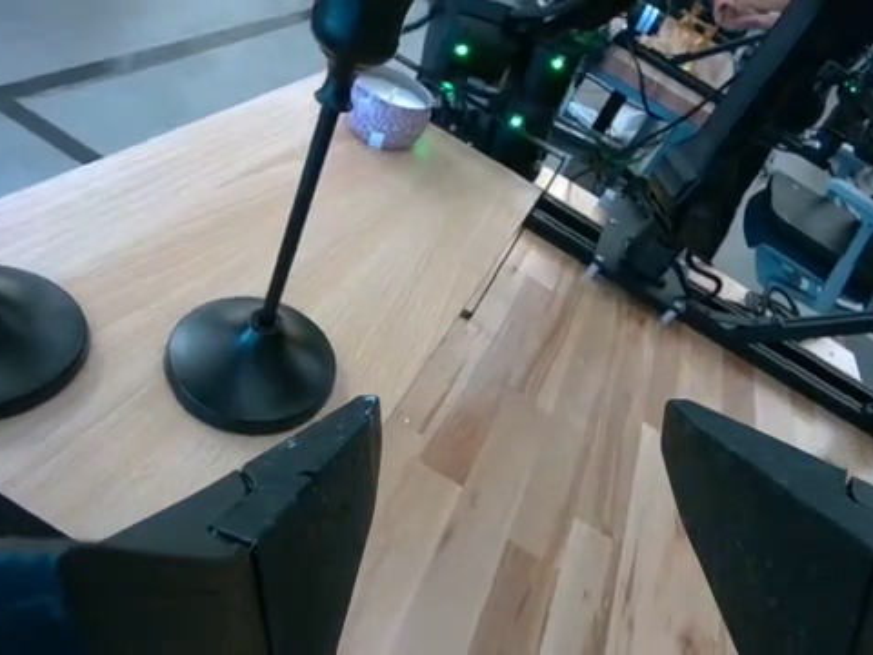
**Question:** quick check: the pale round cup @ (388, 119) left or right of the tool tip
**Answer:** Left, I think.

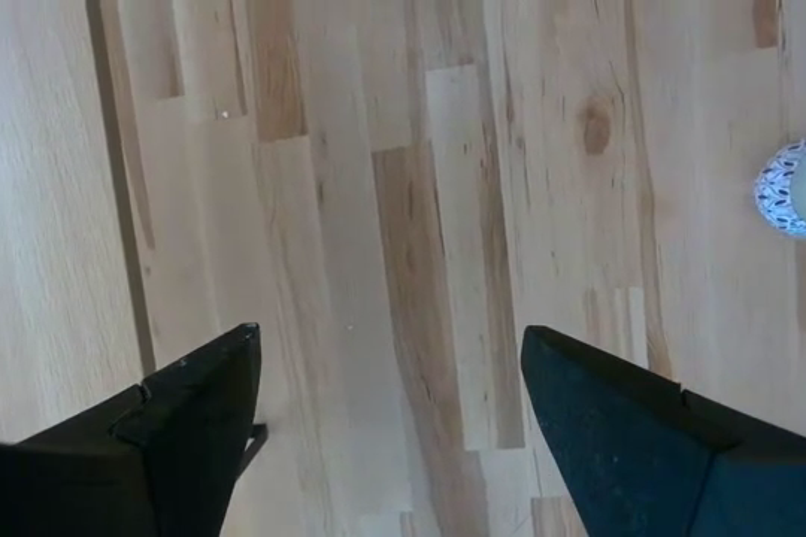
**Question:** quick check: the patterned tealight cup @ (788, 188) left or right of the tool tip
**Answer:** Right, I think.

